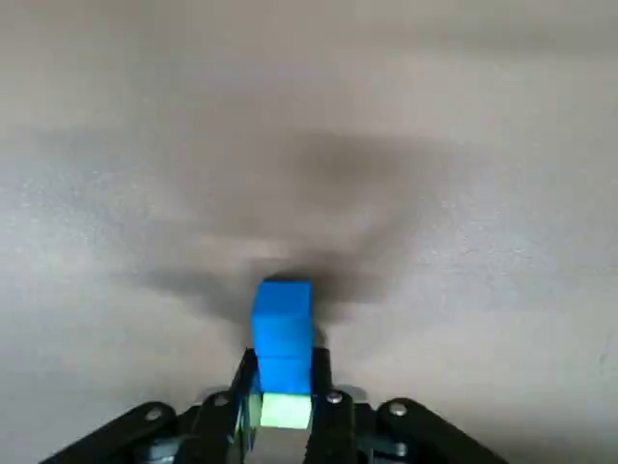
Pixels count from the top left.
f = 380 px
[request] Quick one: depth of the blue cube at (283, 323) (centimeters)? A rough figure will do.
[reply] Approx. 12cm.
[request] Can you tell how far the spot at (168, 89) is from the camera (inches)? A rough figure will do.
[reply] Approx. 4in.
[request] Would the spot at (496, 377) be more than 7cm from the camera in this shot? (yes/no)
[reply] Yes.
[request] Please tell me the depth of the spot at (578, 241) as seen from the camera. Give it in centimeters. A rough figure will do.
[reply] Approx. 13cm.
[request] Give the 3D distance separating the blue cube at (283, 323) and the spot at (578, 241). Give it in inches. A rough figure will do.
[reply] Approx. 4in.
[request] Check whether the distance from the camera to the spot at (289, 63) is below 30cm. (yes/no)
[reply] Yes.
